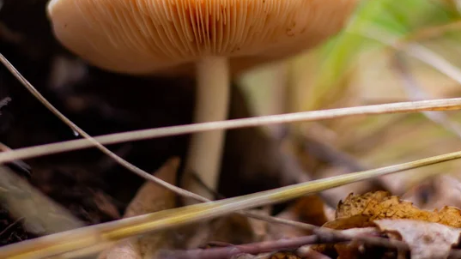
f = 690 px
What depth does the camera see pixel 136,38 at? In centimetres, please. Digits only.
Answer: 15.0
Camera distance of the mushroom near 197,35? In centimetres, please. Digits only.
Answer: 15.0
which one closer to camera, pixel 312,89 or the mushroom stem near 206,113?
Answer: mushroom stem near 206,113
Which is closer to the camera if you compare pixel 244,163 and pixel 206,42?
Answer: pixel 206,42
How far from the mushroom stem near 206,113 is the mushroom near 197,35? In centimetres, please. Digits only.
Answer: 2.4
Estimate the real-world distance between pixel 206,42 and pixel 312,89. In centimetres, please. Digits only.
Answer: 7.4
